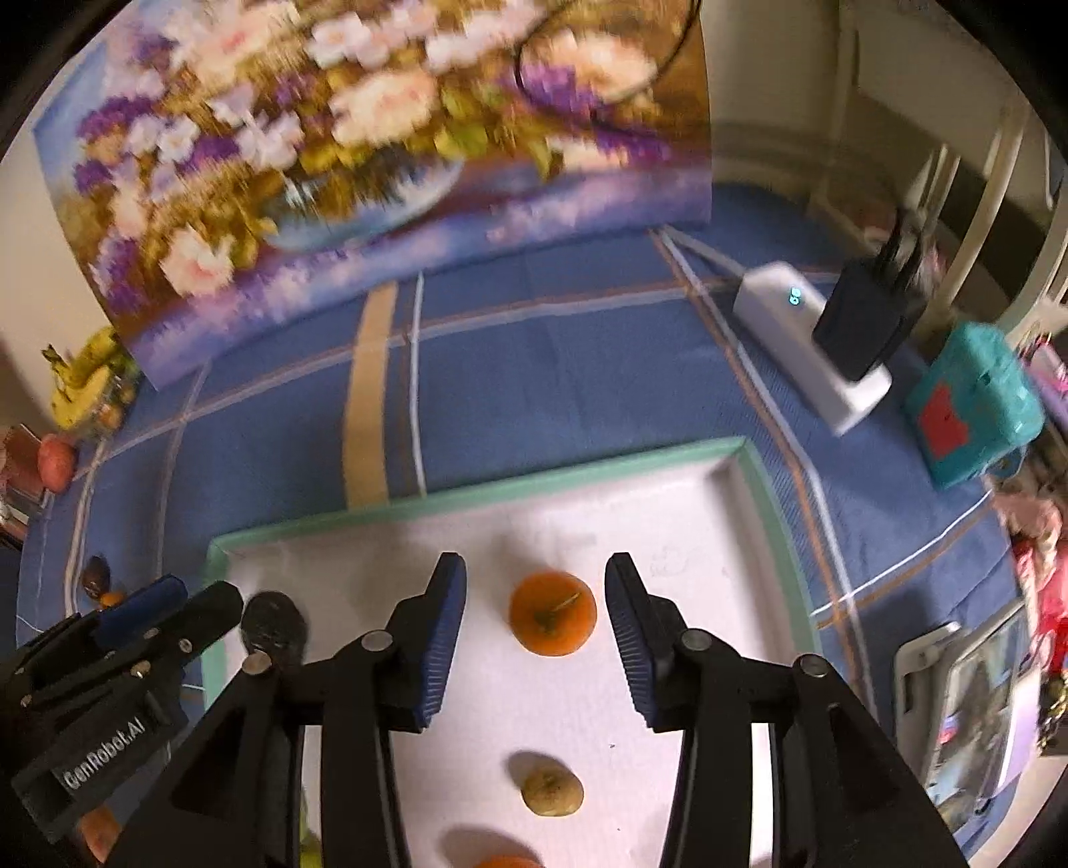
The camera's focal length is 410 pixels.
**Question:** Scanning the photo bottom row first and moving up, which gets encountered earlier, the small orange located at (551, 610) or the flower painting?
**Answer:** the small orange

**Question:** After flipping this image so left swaps with right, is the flower painting on the left or right?
**Answer:** right

**Question:** Suppose the flower painting gets carried past the small orange located at (551, 610) to its far side. Would it go right or left across the image?
**Answer:** right

